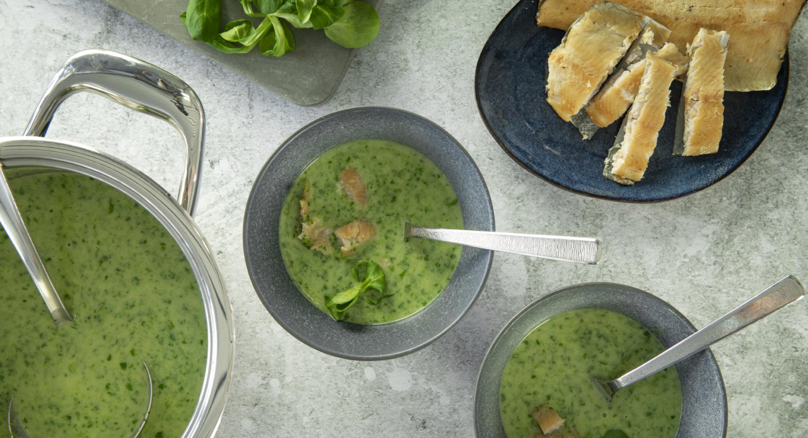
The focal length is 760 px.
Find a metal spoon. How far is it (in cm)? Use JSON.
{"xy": [515, 243], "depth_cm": 42.4}
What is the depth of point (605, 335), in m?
0.510
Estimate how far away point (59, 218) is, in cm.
43.5
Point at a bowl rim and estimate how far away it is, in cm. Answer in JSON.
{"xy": [326, 348], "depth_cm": 49.4}
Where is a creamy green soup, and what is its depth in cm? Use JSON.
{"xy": [387, 216], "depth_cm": 51.2}
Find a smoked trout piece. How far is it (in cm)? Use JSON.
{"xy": [641, 123], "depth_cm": 50.7}
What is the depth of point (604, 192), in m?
0.524
